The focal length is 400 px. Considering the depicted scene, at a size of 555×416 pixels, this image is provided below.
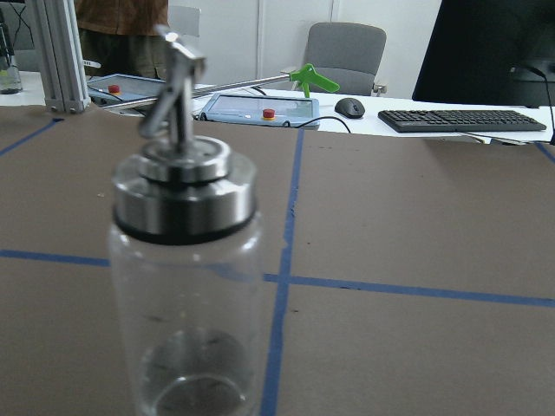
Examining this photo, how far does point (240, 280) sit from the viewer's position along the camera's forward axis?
180 mm

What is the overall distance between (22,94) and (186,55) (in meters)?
1.238

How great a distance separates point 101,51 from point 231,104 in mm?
821

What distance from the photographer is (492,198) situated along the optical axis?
505mm

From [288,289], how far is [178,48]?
237 millimetres

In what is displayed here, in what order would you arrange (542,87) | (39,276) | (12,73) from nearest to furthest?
1. (39,276)
2. (542,87)
3. (12,73)

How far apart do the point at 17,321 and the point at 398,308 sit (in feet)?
0.948

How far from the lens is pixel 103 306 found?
1.010ft

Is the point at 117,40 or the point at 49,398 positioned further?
the point at 117,40

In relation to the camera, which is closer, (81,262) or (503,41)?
(81,262)

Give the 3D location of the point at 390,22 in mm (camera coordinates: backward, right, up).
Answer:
(-2322, 649, 1071)

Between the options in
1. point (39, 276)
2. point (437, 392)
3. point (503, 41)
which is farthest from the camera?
point (503, 41)

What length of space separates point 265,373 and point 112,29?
5.234ft

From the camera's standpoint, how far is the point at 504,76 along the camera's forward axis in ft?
2.481

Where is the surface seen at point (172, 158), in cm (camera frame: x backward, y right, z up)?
(-15.3, -4.1, 1.9)

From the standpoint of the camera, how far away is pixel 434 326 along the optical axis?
31.0 cm

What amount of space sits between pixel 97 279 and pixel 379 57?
2.202 meters

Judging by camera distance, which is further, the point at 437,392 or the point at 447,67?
the point at 447,67

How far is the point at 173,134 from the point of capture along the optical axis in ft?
0.523

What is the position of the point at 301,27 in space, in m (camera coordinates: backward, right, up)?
(-2.361, 0.134, 1.058)

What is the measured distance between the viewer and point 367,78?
226.3 centimetres

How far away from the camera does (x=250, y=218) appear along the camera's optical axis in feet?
0.579

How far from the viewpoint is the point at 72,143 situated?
0.581 metres
